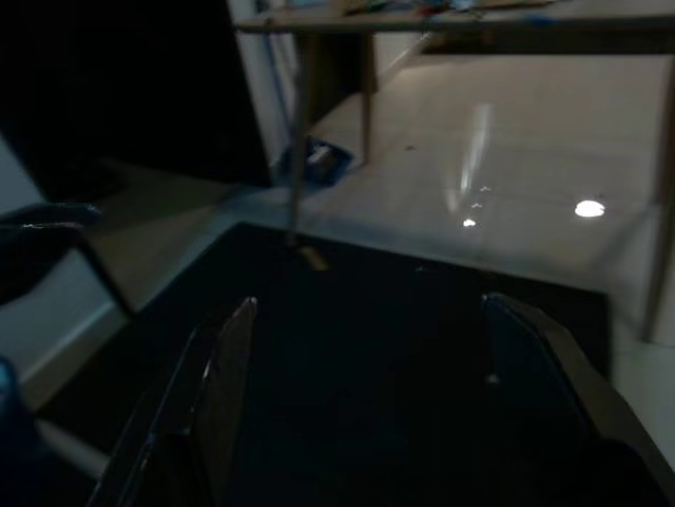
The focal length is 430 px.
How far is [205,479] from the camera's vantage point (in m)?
0.070

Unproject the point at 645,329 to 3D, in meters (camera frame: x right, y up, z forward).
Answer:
(0.690, -0.184, 0.958)

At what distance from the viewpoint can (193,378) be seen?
75mm

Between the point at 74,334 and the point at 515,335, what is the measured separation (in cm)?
126.8

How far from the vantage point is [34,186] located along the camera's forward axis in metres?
0.968

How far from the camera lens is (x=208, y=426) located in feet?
0.238

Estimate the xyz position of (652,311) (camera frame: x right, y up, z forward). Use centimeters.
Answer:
(68.6, -14.0, 93.4)

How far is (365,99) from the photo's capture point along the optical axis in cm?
159.6

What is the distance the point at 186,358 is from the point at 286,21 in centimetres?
105.5

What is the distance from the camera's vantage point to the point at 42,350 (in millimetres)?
1052

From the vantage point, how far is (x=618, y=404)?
0.240ft

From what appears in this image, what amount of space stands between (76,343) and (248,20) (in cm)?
93.5

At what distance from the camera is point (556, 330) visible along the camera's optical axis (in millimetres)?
90

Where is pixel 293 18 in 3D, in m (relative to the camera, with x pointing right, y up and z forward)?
(-0.104, 0.536, 1.008)

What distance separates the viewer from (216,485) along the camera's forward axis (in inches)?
3.07
